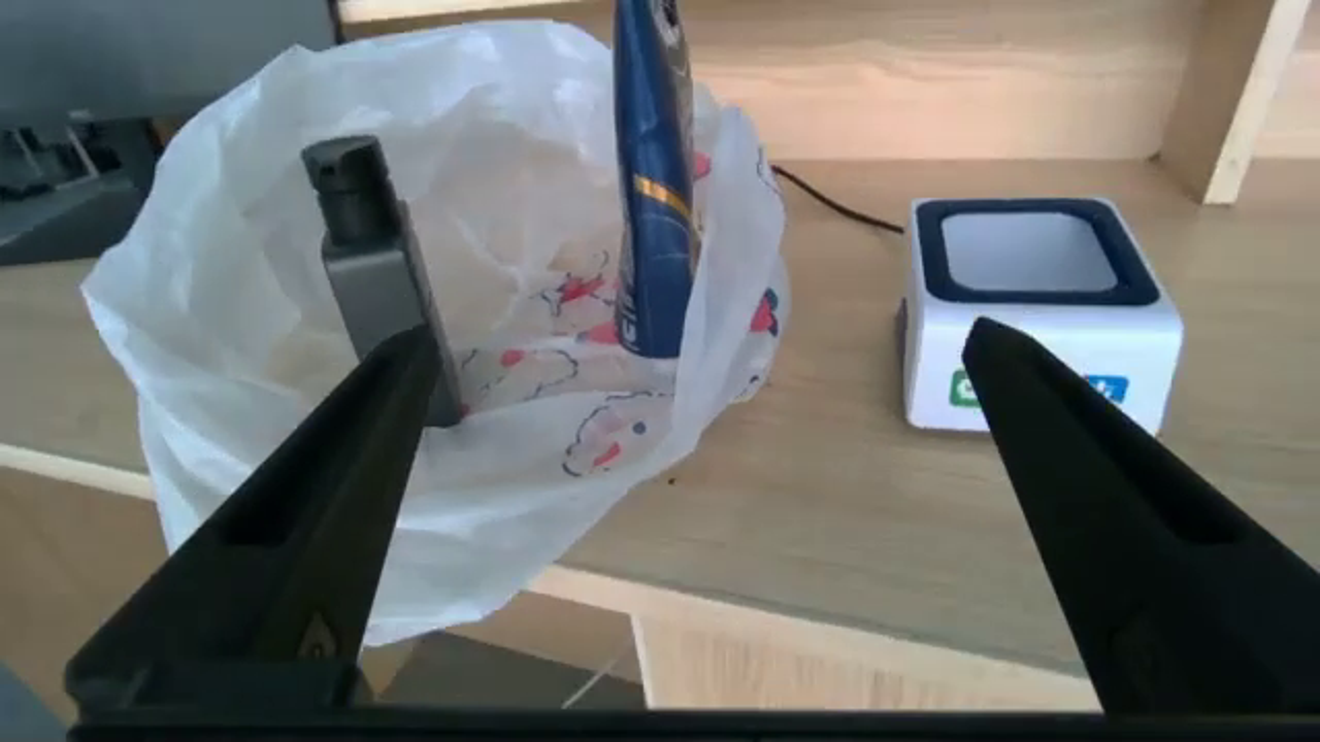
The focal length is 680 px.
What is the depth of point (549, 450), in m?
0.309
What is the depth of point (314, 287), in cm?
35.9
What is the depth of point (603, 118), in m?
0.406
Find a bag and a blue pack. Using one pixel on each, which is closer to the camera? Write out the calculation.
Bag: pixel (483, 104), depth ≈ 38.4 cm
Blue pack: pixel (652, 79), depth ≈ 24.5 cm
Compare the depths: 24.5 < 38.4
Closer: blue pack
